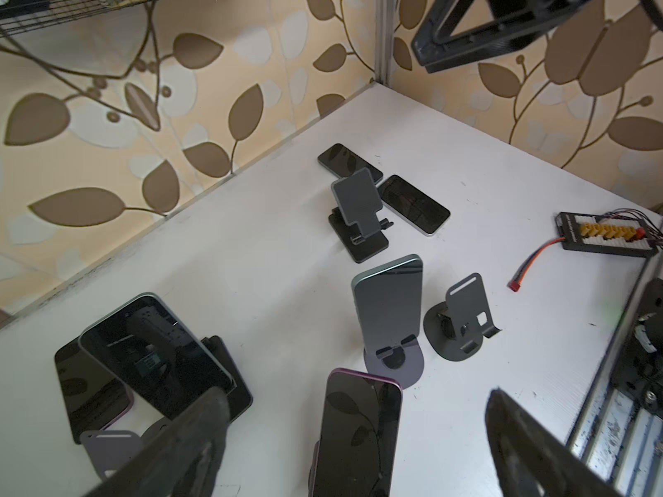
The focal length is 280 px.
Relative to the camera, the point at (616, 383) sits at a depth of 32.7 cm.
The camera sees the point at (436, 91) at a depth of 73.2 cm.
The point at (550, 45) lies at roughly 49.6 cm from the camera.
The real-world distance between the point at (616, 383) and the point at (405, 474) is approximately 29.6 cm.
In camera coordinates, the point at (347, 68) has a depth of 73.1 cm.
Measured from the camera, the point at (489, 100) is 63.8 cm away.
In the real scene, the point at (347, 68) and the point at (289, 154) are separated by 29.1 cm, point to point.
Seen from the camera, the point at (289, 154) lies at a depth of 65.4 cm.
